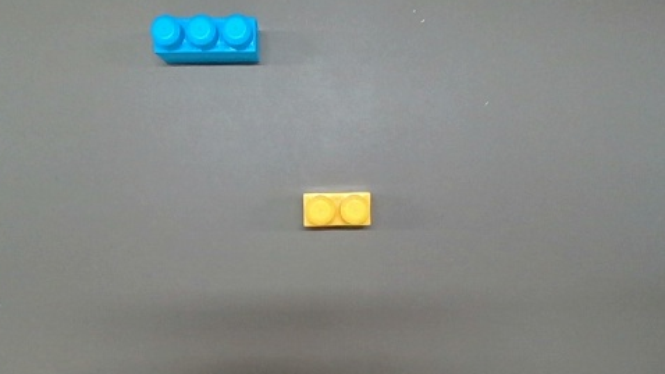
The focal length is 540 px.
What's the physical length of the blue brick?
(A) 4.7 cm
(B) 9.4 cm
(B) 9.4 cm
I need the actual distance from the small two-stud yellow block located at (326,210) to the blue brick located at (199,39), not the on-screen one.
(A) 38.5 cm
(B) 9.6 cm
(C) 77.1 cm
(D) 19.2 cm
(D) 19.2 cm
To pick up the blue brick, how wide is it across?
(A) 8.5 cm
(B) 2.4 cm
(C) 4.5 cm
(D) 15.8 cm
(C) 4.5 cm
